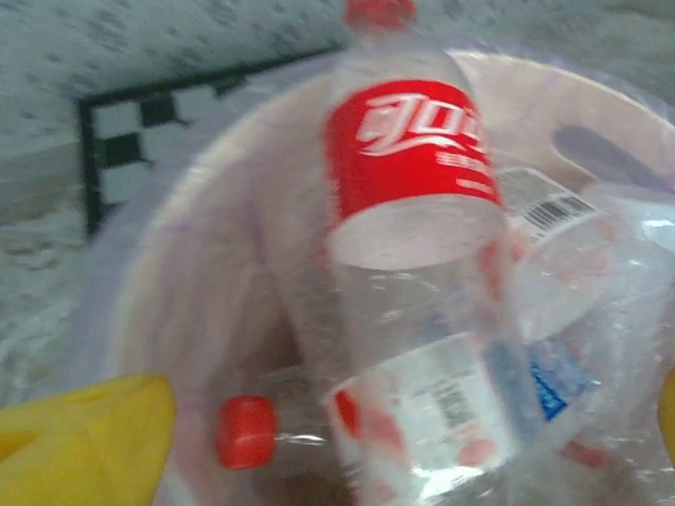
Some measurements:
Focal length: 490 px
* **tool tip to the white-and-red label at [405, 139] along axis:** 0.09 m.
